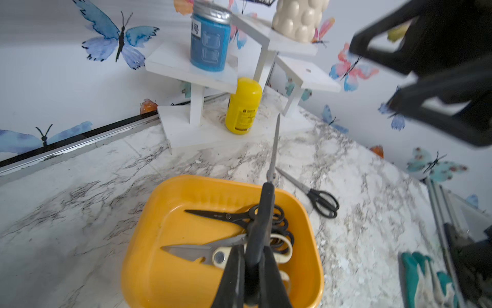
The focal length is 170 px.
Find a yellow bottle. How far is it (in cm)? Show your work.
Pixel: (245, 100)
Opposite edges: (229, 101), (256, 110)
Apparent size = sqrt((256 - 229)**2 + (110 - 101)**2) = 28 px
Physical size ~ 6.8 cm
Depth = focal length * physical size / apparent size = 170 * 6.8 / 28 = 41.3 cm
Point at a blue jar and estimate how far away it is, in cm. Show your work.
Pixel: (211, 17)
Opposite edges: (191, 34), (229, 39)
Apparent size = sqrt((229 - 191)**2 + (39 - 34)**2) = 38 px
Physical size ~ 6.3 cm
Depth = focal length * physical size / apparent size = 170 * 6.3 / 38 = 28.2 cm
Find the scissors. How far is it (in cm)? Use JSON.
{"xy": [321, 202], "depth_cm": 39.7}
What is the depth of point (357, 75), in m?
0.62
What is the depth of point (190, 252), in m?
0.26
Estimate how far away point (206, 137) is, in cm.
41.7
